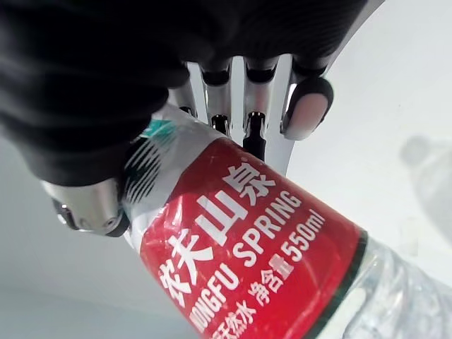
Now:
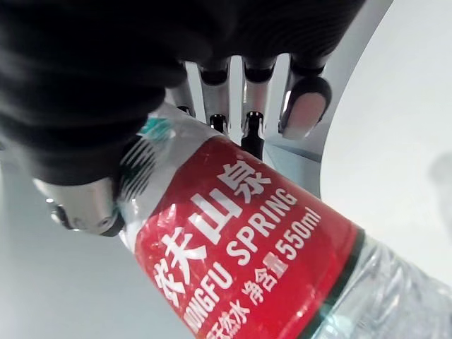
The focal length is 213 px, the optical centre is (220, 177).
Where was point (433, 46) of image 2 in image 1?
[335, 153]
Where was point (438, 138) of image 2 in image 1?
hidden
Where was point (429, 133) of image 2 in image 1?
hidden
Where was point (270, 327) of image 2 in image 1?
moved
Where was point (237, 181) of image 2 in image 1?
moved
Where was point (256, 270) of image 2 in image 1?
moved
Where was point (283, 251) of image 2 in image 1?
moved
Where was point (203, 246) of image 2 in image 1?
moved
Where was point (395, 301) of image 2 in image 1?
moved
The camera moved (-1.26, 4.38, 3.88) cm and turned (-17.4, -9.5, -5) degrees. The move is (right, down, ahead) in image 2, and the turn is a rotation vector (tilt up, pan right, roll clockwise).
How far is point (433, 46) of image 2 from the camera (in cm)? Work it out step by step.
Same point in image 1: (335, 153)
Lens distortion: too large to triangulate
Depth by eye ≈ 26.7 cm
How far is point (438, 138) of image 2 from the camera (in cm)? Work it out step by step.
Same point in image 1: hidden, so can't triangulate
Depth by eye ≈ 23.2 cm
